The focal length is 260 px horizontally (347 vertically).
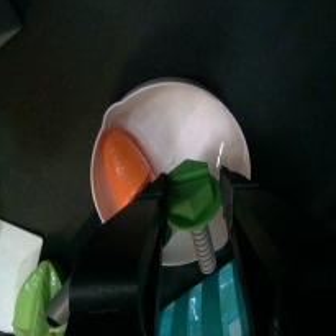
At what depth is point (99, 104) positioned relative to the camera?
0.737ft

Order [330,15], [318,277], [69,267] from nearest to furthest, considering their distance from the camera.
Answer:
[318,277] < [330,15] < [69,267]

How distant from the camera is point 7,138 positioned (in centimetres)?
23.7

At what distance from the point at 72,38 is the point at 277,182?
0.681 feet

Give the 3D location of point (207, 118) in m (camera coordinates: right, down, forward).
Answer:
(0.034, -0.032, 0.218)

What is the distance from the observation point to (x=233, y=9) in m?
0.195

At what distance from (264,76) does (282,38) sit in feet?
0.085

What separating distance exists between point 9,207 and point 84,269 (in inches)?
9.05

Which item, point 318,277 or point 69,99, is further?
point 69,99

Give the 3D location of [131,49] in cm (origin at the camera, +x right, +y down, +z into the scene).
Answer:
(-2.9, -7.2, 20.8)

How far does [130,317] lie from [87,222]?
207mm

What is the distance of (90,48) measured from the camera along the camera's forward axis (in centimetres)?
20.9

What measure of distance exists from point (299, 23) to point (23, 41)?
222 millimetres

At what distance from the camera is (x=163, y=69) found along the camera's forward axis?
0.698 ft

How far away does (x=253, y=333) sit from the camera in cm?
10.3

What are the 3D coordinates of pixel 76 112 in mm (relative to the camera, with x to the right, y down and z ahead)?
(-80, -37, 227)

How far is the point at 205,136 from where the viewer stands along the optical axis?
0.224 metres

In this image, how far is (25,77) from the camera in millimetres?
218

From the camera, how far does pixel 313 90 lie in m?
0.215

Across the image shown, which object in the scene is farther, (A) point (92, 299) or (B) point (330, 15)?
(B) point (330, 15)

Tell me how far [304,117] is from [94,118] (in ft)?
0.615

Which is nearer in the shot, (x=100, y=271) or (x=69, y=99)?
(x=100, y=271)

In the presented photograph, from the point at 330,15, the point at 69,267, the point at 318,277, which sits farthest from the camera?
the point at 69,267
